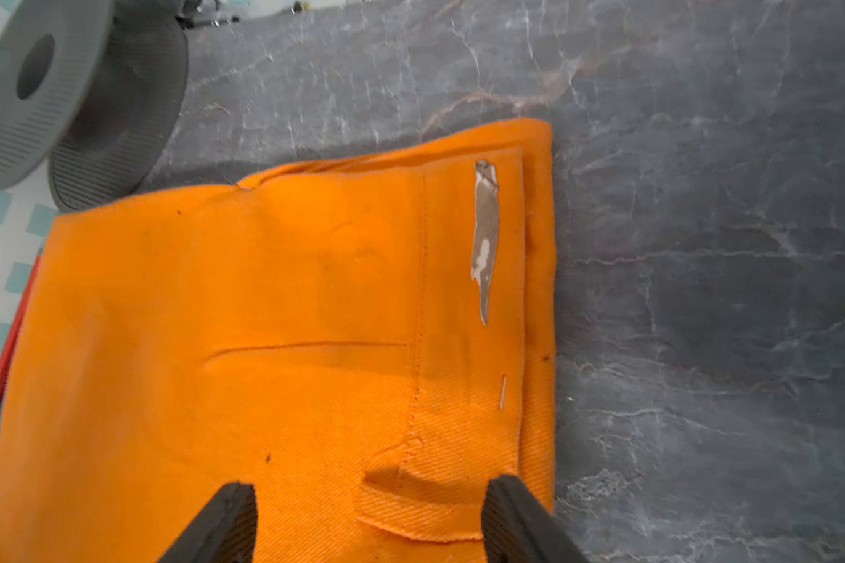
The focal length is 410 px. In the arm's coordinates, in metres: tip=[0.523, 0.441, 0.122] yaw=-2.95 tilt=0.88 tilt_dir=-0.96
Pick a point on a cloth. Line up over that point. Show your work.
Cloth: at (256, 337)
Spot straight below the gripper: (451, 486)
Offset right in the image ≈ -0.093 m
Offset up in the image ≈ 0.059 m
Image right, in the arm's axes = (cos(yaw), sin(yaw)) = (cos(-2.95), sin(-2.95)) = (-0.982, -0.190)
Image up, in the arm's axes = (-sin(yaw), cos(yaw)) = (0.190, -0.982)
Move = offset right × image right + offset up × image up = -0.093 × (-0.982, -0.190) + 0.059 × (0.190, -0.982) = (0.103, -0.040) m
New position = tip + move = (0.523, 0.441) + (0.103, -0.040) = (0.626, 0.401) m
Distance to move = √(0.103² + (-0.040)²) = 0.110 m
Lined up before moving (within 0.02 m)? 0.110 ≥ 0.02, so no
